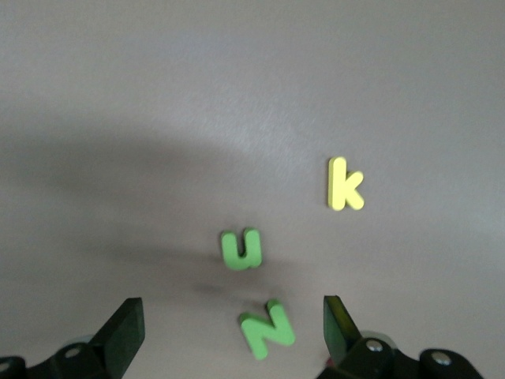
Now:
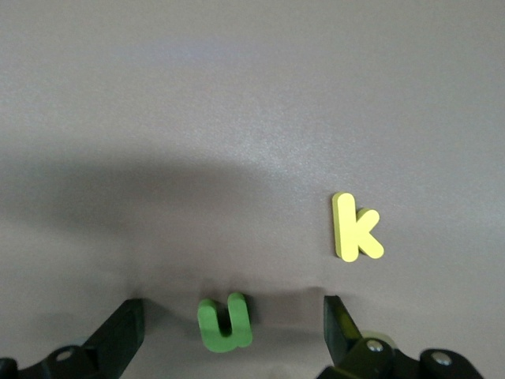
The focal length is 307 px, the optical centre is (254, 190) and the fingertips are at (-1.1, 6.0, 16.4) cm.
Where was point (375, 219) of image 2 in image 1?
[360, 179]
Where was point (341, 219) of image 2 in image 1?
[334, 177]
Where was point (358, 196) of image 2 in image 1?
[348, 161]
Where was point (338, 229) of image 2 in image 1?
[331, 185]
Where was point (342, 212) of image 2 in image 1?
[336, 173]
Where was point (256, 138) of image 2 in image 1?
[266, 114]
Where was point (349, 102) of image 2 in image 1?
[349, 88]
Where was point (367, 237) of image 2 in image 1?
[352, 192]
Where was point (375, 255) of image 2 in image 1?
[358, 207]
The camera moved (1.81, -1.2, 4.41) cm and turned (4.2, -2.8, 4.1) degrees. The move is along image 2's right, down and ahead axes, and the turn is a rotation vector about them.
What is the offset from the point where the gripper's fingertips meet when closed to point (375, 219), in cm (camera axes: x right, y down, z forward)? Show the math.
In image 1: (360, 179)
Lens distortion: small
Without the rotation = (360, 179) rotated by (-4.2, 2.8, -4.1) degrees = (377, 193)
Disparity in y = 193 - 219 = -26 px
Pixels from centre = 193 - 190 = 3 px
Depth = (focal length × move down - pixels from centre × move ahead) / disparity = (307 × (-1.2) - 3 × 4.41) / (-26) = (-368.4 - 13.23) / (-26) = -381.63 / (-26) = 14.7 cm
Right of the camera = (x - centre x) × depth / focal length = (375 - 254) × 14.7 / 307 = 5.8 cm
Down from the camera = (y - centre y) × depth / focal length = (219 - 190) × 14.7 / 307 = 1.4 cm
From the fingertips = (right, down, depth) - fingertips = (5.8, 1.4, 14.7) - (-1.1, 6.0, 16.4) = (6.9, -4.6, -1.7) cm
If I closed now, would that point be between the fingertips? no
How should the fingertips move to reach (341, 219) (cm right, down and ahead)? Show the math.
In image 1: (334, 177)
Lens distortion: small
Without the rotation = (334, 177) rotated by (-4.2, 2.8, -4.1) degrees = (350, 193)
Disparity in y = 193 - 219 = -26 px
Pixels from centre = 193 - 190 = 3 px
Depth = (focal length × move down - pixels from centre × move ahead) / disparity = (307 × (-1.2) - 3 × 4.41) / (-26) = (-368.4 - 13.23) / (-26) = -381.63 / (-26) = 14.7 cm
Right of the camera = (x - centre x) × depth / focal length = (341 - 254) × 14.7 / 307 = 4.2 cm
Down from the camera = (y - centre y) × depth / focal length = (219 - 190) × 14.7 / 307 = 1.4 cm
From the fingertips = (right, down, depth) - fingertips = (4.2, 1.4, 14.7) - (-1.1, 6.0, 16.4) = (5.3, -4.6, -1.7) cm
If I closed now, would that point be between the fingertips? no
